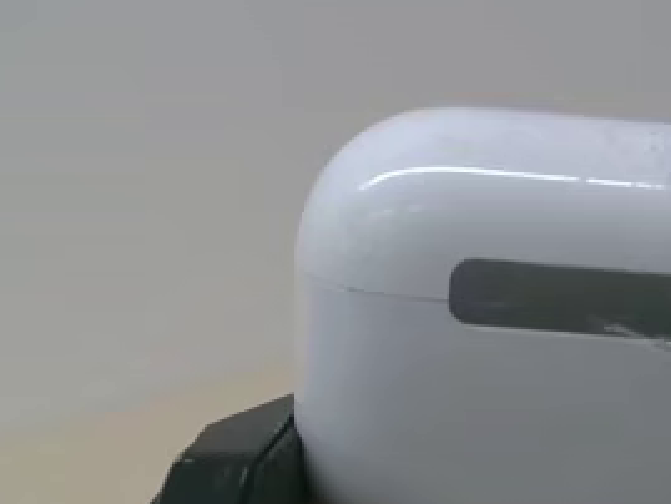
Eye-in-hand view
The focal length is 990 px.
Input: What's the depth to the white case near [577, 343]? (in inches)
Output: About 3.1 in
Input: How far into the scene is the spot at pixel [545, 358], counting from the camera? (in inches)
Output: About 3.1 in
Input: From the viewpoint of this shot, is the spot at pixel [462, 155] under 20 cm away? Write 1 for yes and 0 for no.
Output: 1
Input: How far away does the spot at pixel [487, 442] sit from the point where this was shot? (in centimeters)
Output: About 8.2 cm
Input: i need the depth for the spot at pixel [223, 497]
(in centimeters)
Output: About 7.6 cm
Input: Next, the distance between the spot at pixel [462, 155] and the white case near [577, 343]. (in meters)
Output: About 0.018 m
